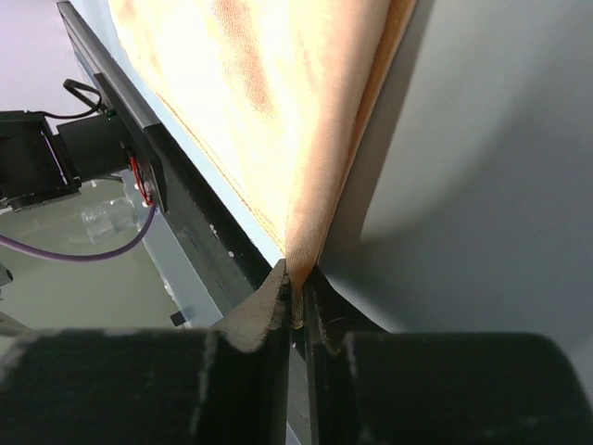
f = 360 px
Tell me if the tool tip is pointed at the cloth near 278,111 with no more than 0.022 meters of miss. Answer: No.
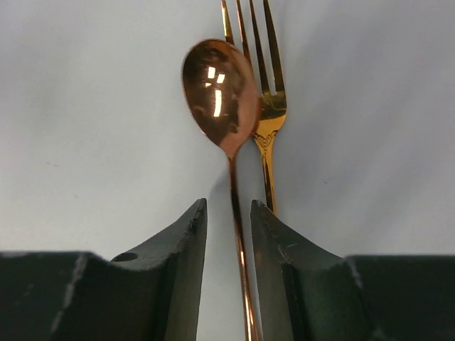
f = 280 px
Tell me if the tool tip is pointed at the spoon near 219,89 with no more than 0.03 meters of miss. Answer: No.
